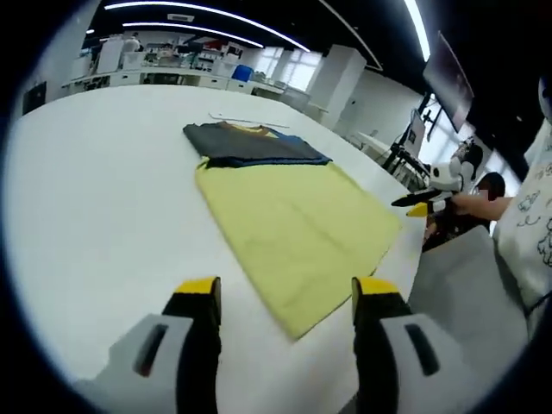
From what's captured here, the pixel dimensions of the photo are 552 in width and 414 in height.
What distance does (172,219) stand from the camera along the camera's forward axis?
0.538 feet

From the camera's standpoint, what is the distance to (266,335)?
114 millimetres

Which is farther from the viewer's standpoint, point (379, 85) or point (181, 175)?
point (379, 85)

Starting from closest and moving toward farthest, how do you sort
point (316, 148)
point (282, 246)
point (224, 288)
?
point (224, 288) < point (282, 246) < point (316, 148)

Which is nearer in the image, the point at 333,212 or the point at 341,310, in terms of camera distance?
the point at 341,310

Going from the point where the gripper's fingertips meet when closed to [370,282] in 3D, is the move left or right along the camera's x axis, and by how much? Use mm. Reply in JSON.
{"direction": "right", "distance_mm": 54}

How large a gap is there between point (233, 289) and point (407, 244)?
351mm

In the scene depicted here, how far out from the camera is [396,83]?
3421 millimetres

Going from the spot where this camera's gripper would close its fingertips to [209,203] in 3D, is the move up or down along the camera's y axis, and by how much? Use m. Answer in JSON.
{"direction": "up", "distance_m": 0.050}

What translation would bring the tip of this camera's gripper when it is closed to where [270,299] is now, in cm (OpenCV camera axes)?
(-0.9, 3.1, 1.6)

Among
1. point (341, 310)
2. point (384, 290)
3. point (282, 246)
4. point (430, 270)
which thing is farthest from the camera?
point (430, 270)

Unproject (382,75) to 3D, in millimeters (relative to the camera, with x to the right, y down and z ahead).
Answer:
(2759, -3577, 3587)

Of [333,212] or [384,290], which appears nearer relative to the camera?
[384,290]

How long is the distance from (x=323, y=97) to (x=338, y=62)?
1.057m

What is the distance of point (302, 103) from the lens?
2.524m

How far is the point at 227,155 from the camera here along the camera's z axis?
0.912 ft

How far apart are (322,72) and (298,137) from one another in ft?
14.645

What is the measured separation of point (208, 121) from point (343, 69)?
439.2 cm

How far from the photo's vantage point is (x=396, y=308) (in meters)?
0.064

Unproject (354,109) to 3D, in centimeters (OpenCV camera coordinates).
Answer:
(200.0, -268.6, 441.3)

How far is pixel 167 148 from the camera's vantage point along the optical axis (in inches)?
9.93

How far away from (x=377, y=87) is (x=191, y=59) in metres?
5.309

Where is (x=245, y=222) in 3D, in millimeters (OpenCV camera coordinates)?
(-42, 21, 199)

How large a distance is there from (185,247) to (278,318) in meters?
0.103

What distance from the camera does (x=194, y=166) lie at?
0.800 ft

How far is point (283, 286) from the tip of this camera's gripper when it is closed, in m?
0.040

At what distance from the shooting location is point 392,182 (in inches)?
26.32
